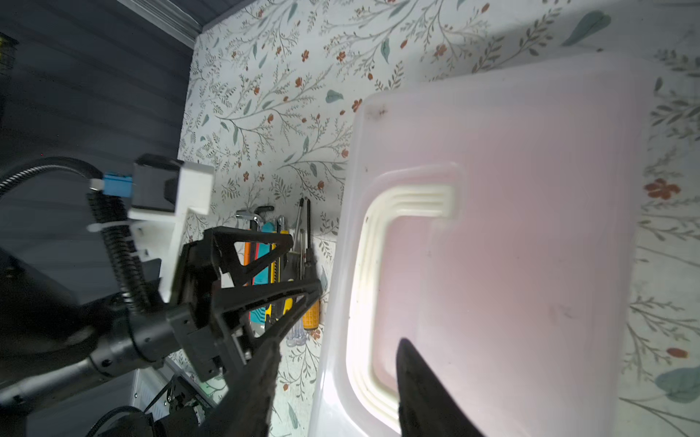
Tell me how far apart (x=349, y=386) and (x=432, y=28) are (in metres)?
0.338

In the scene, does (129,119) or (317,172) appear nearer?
(317,172)

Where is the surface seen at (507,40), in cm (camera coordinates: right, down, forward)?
(16.3, -15.4, 23.4)

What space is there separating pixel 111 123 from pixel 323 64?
1.668 feet

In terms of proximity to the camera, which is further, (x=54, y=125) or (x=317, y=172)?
(x=54, y=125)

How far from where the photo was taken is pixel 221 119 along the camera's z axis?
506mm

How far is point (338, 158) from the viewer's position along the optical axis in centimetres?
33.2

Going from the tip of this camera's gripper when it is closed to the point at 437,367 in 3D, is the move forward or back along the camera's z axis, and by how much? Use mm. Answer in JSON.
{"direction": "forward", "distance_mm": 49}

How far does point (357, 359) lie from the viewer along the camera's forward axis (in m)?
0.153

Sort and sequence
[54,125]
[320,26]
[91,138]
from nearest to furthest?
[320,26] < [54,125] < [91,138]

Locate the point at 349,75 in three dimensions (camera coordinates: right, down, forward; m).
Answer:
(0.016, -0.177, 0.335)

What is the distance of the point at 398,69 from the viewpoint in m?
0.295

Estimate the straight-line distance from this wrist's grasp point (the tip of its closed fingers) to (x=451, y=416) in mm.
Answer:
46

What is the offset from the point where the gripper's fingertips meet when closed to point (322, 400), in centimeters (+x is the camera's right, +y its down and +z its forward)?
(-0.9, 6.7, 7.0)

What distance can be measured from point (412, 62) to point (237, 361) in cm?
32.4

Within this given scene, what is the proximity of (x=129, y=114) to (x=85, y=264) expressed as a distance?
0.325m

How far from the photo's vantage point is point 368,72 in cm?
31.9

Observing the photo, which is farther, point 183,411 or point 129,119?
point 129,119

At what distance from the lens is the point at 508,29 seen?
0.770 ft

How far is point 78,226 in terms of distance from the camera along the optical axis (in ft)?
1.678

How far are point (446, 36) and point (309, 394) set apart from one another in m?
0.433

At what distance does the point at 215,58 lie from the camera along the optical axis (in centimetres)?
54.6

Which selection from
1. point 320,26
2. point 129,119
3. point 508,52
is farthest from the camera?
point 129,119

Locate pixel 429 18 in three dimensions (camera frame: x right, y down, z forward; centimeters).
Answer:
(10.5, -20.9, 28.0)

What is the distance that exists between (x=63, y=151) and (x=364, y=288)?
66.7cm

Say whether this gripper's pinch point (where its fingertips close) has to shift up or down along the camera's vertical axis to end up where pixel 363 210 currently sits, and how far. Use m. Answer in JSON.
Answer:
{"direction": "up", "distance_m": 0.052}

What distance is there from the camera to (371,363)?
15.0 cm
